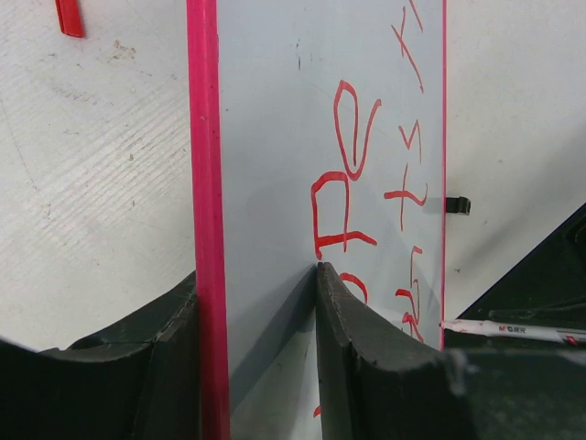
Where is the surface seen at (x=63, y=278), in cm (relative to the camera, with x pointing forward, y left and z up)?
(28.2, 16.8, -4.2)

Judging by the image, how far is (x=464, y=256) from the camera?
367 millimetres

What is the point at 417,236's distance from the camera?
26.3 cm

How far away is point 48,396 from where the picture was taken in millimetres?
43

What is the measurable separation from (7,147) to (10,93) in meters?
0.036

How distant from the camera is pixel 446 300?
369 mm

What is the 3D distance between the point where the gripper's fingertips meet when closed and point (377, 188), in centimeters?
8.0

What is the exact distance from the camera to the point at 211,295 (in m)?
0.101

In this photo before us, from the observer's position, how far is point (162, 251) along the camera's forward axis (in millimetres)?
298

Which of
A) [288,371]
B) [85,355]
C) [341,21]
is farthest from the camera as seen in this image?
[341,21]

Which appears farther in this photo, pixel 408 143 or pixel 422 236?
pixel 422 236

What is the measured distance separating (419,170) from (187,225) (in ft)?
0.565

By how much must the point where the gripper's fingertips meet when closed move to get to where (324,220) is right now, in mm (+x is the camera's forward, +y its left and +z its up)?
(3, -22, 19)

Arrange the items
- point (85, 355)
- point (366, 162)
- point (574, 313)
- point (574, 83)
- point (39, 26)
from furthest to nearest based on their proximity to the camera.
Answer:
point (574, 83), point (39, 26), point (574, 313), point (366, 162), point (85, 355)

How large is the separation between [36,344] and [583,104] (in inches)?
20.23

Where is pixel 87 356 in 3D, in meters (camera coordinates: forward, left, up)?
(0.056, 0.030, -0.020)

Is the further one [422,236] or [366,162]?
[422,236]

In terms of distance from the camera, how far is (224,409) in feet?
0.340

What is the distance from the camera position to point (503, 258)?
14.85 inches

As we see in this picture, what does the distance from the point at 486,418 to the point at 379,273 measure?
180 millimetres

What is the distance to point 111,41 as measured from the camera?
0.273 m

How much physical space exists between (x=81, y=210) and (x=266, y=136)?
0.217 metres

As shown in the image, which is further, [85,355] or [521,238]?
[521,238]

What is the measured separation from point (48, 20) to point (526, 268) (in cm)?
44.8

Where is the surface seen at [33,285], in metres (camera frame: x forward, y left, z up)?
(0.278, 0.188, -0.047)

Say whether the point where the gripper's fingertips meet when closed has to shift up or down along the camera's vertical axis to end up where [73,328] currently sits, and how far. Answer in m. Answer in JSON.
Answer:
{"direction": "down", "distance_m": 0.062}

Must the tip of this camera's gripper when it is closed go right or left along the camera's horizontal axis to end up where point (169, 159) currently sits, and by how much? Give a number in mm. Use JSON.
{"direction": "left", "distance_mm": 82}
